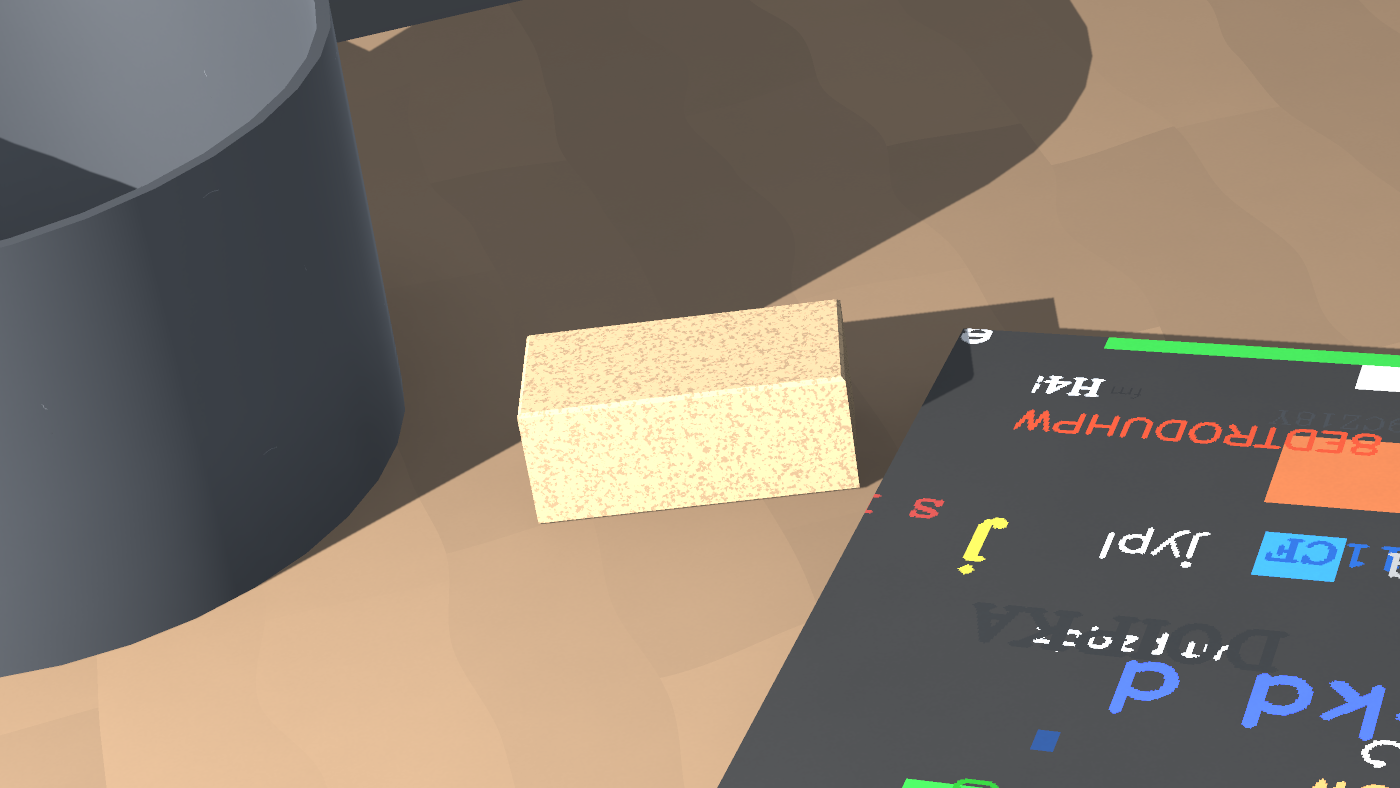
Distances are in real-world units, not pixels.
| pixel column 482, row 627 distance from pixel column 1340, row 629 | 17.0 cm |
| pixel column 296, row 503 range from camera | 61.9 cm |
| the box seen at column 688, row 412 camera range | 60.6 cm |
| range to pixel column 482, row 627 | 59.3 cm |
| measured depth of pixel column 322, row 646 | 59.5 cm |
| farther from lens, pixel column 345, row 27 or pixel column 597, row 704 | Pixel column 345, row 27 |
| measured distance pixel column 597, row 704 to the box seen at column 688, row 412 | 7.1 cm |
